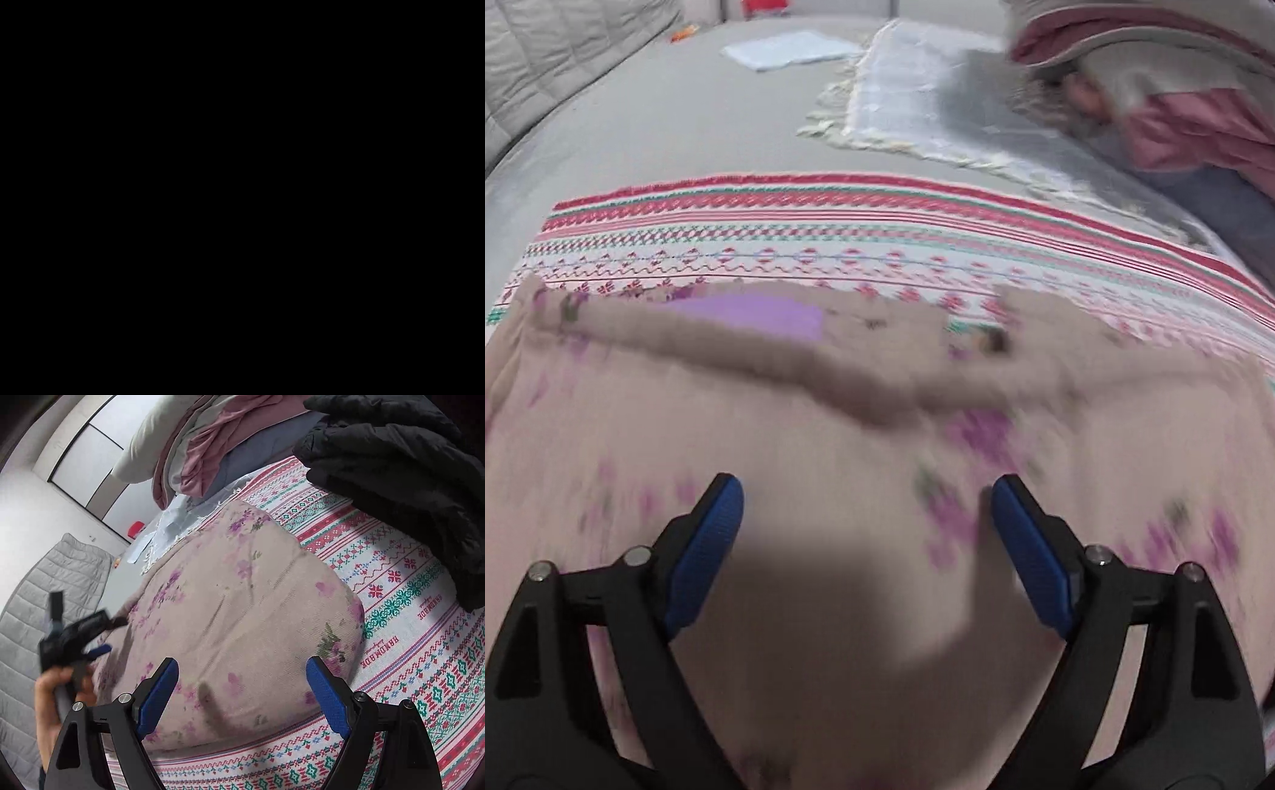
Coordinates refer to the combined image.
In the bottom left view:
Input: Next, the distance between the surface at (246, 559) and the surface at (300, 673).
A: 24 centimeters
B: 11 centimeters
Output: B: 11 centimeters
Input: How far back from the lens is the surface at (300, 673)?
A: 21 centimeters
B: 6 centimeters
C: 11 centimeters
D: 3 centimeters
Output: C: 11 centimeters
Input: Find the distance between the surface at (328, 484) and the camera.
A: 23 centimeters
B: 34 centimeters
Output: A: 23 centimeters
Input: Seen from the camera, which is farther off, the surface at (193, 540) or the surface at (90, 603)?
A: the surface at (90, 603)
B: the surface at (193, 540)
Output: A: the surface at (90, 603)
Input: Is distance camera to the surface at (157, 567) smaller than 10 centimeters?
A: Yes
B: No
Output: B: No
